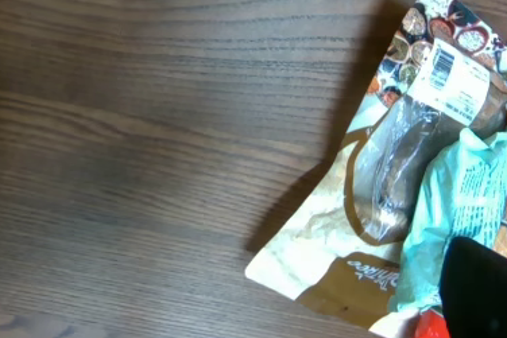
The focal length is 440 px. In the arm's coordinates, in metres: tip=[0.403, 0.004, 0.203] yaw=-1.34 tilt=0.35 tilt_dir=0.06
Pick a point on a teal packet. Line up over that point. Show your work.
Teal packet: at (468, 173)
Where the gripper would land: (186, 121)
Offset right in the image ~ 0.169 m
Offset up in the image ~ -0.023 m
Image right, in the arm's axes = (cos(yaw), sin(yaw)) = (cos(-1.34), sin(-1.34)) = (0.229, -0.973)
Image up, in the arm's axes = (-sin(yaw), cos(yaw)) = (0.973, 0.229)
Move = offset right * image right + offset up * image up = 0.169 * (0.229, -0.973) + (-0.023) * (0.973, 0.229) = (0.016, -0.170) m
Goal = tip + move = (0.403, 0.004) + (0.016, -0.170) = (0.419, -0.166) m
Length of the move = sqrt(0.016**2 + (-0.170)**2) = 0.171 m
Already lined up (within 0.02 m)? 0.171 >= 0.02, so no
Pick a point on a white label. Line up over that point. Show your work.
White label: at (451, 84)
Where the gripper would land: (186, 121)
Offset right in the image ~ 0.162 m
Offset up in the image ~ 0.030 m
Image right, in the arm's axes = (cos(yaw), sin(yaw)) = (cos(-1.34), sin(-1.34)) = (0.229, -0.973)
Image up, in the arm's axes = (-sin(yaw), cos(yaw)) = (0.973, 0.229)
Move = offset right * image right + offset up * image up = 0.162 * (0.229, -0.973) + 0.030 * (0.973, 0.229) = (0.066, -0.151) m
Goal = tip + move = (0.403, 0.004) + (0.066, -0.151) = (0.469, -0.147) m
Length of the move = sqrt(0.066**2 + (-0.151)**2) = 0.165 m
Already lined up (within 0.02 m)? 0.165 >= 0.02, so no
